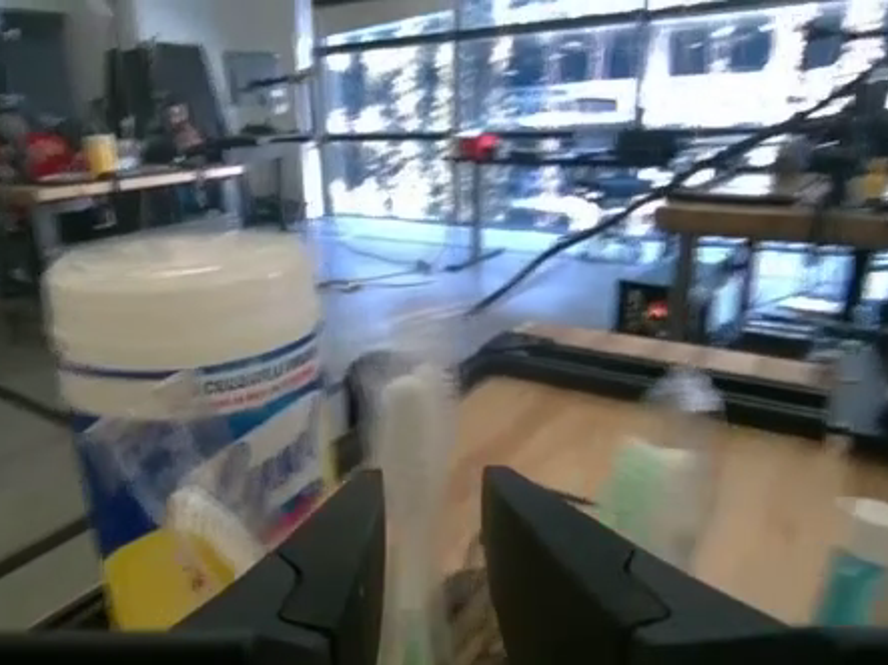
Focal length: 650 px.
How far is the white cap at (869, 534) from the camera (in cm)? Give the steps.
Physical span: about 2.7 cm
Edge pixels: (862, 557), (881, 501)
Span in pixels = sqrt((881 - 862)^2 + (557 - 501)^2) = 59 px
Depth = focal length * physical span / span in pixels = 650 * 2.7 / 59 = 29.7 cm
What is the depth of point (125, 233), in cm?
352.7
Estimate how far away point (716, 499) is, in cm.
45.0
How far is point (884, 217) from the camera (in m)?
1.405
